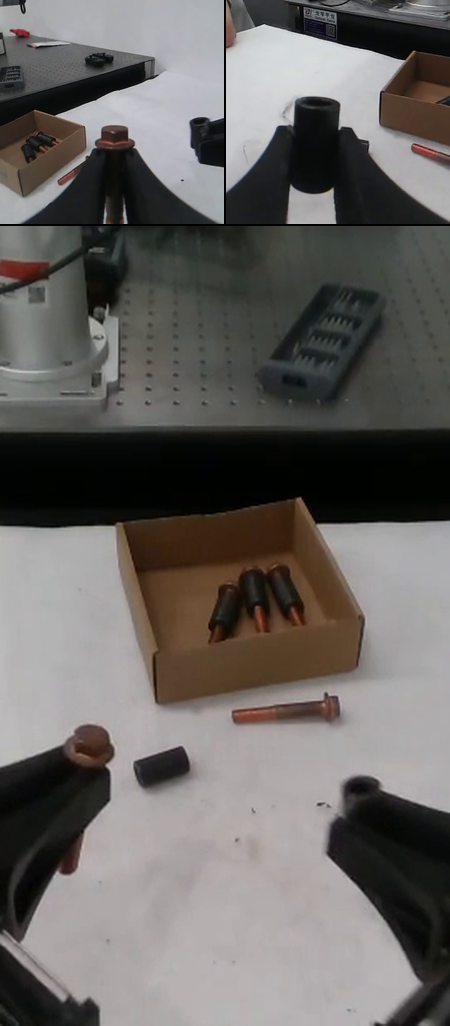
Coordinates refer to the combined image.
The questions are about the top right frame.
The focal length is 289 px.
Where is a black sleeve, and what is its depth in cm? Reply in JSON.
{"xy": [315, 123], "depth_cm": 9.9}
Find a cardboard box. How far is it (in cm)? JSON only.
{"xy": [434, 123], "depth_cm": 32.4}
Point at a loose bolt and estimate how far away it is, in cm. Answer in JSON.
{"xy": [449, 160], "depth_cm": 29.5}
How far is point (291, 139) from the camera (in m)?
0.102
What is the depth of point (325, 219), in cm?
25.0
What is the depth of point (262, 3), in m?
1.203
